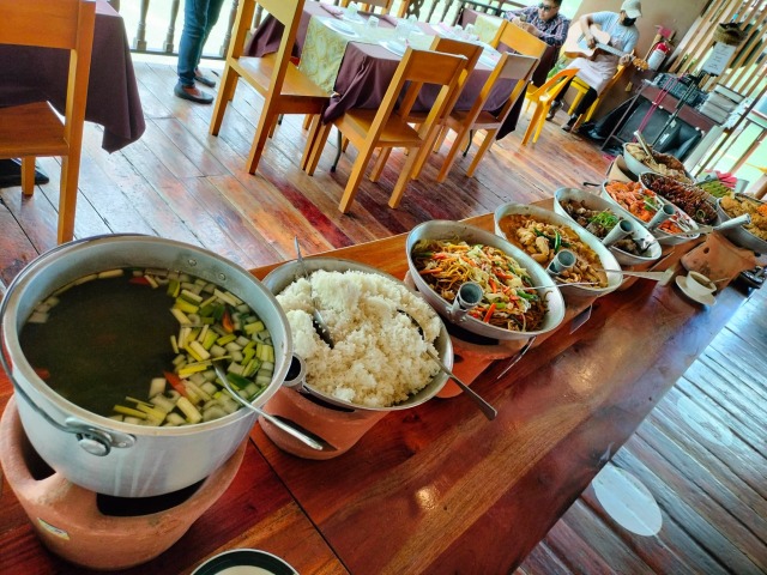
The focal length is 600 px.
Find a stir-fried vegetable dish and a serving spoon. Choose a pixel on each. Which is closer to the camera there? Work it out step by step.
Stir-fried vegetable dish: at (488, 276), depth ≈ 128.5 cm
Serving spoon: at (276, 419), depth ≈ 67.3 cm
Comparison: 67.3 < 128.5
Answer: serving spoon
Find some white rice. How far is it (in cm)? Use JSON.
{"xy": [362, 337], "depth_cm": 92.8}
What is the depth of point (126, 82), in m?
1.709
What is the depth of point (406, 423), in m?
1.119
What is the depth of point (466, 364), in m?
1.166
